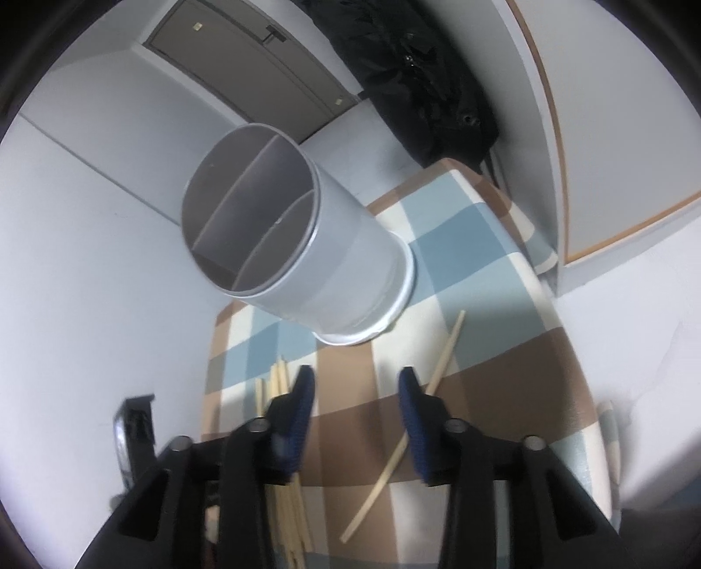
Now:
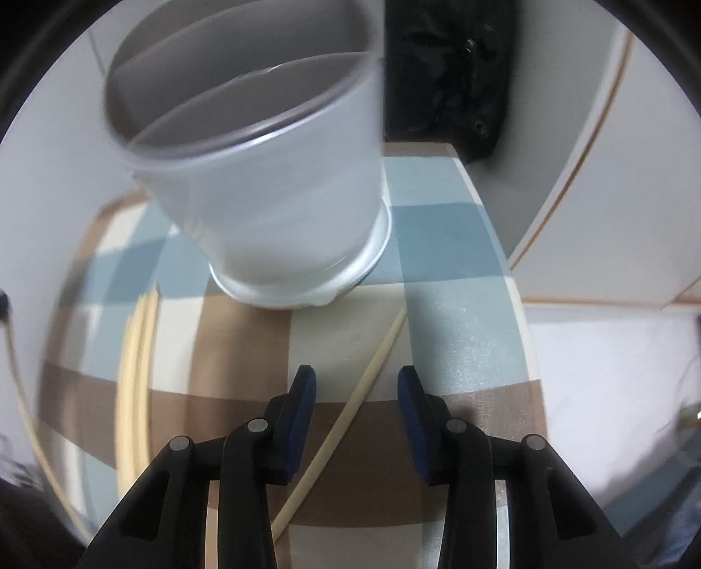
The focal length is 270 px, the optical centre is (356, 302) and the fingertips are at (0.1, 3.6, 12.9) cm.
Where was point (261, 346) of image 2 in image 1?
[358, 370]
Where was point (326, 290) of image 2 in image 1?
[383, 320]
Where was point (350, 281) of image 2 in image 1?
[398, 308]
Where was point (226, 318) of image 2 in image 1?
[333, 360]
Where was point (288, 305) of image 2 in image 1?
[365, 337]
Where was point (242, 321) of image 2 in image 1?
[342, 358]
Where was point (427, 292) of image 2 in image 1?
[456, 292]
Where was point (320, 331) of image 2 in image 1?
[391, 347]
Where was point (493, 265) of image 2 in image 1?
[498, 249]
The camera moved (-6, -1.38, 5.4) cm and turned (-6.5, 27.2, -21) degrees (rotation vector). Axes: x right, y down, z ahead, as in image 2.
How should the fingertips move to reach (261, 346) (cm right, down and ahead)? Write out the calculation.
Match in image 1: (358, 370)
Lens distortion: too large to triangulate
Depth ~ 14.0 cm
Right of the camera ~ -5.2 cm
Down from the camera ~ 2.4 cm
Offset = (right, down, depth) - fingertips = (-5.2, 2.4, 14.0) - (0.1, 3.6, 12.9) = (-5.3, -1.2, 1.1) cm
If I closed now, would that point be between the fingertips? no
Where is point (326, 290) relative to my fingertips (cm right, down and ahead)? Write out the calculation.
Match in image 1: (383, 320)
Lens distortion: small
Without the rotation = (383, 320) rotated by (6.5, -27.2, 21) degrees = (250, 274)
Parallax in x = 250 - 326 = -76 px
Pixels from centre = 250 - 356 = -106 px
Depth = (focal length * move right - pixels from centre * move ahead) / parallax = (270 * (-6) - (-106) * 5.4) / (-76) = (-1620 - (-572.4)) / (-76) = -1047.6 / (-76) = 13.8 cm
Right of the camera = (x - centre x) * depth / focal length = (326 - 356) * 13.8 / 270 = -1.5 cm
Down from the camera = (y - centre y) * depth / focal length = (290 - 302) * 13.8 / 270 = -0.6 cm
Offset = (right, down, depth) - fingertips = (-1.5, -0.6, 13.8) - (0.1, 3.6, 12.9) = (-1.6, -4.2, 0.9) cm
If I closed now, would that point be between the fingertips? no
